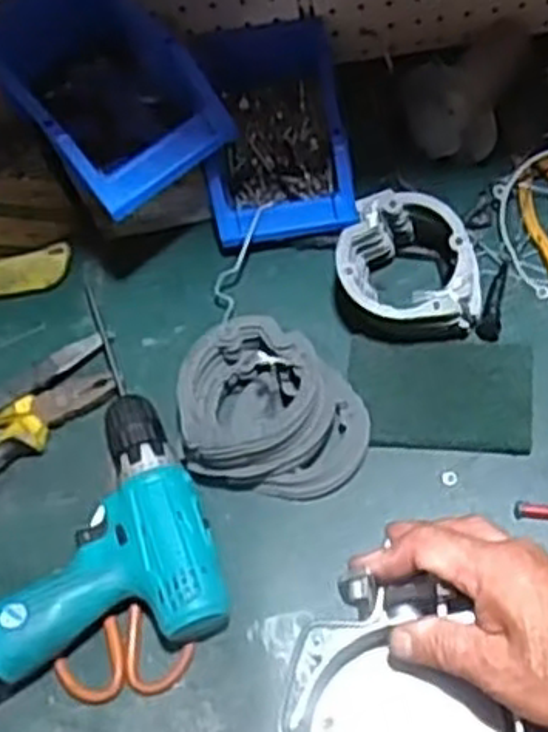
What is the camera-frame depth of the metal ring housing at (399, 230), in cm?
73.8
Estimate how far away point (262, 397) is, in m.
0.673
